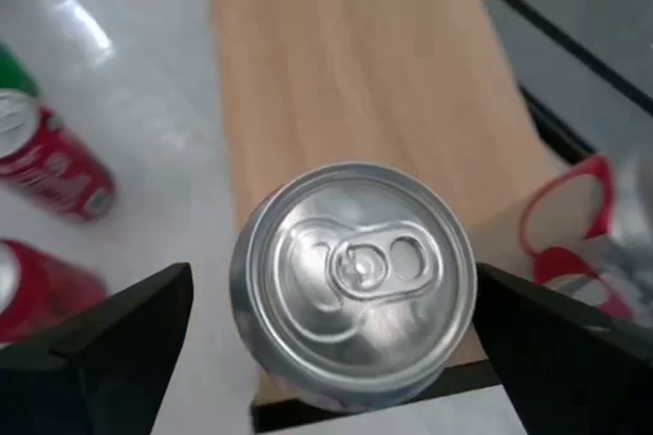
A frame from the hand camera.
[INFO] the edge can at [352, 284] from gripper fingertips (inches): 0.8
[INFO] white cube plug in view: No
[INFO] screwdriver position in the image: Not found
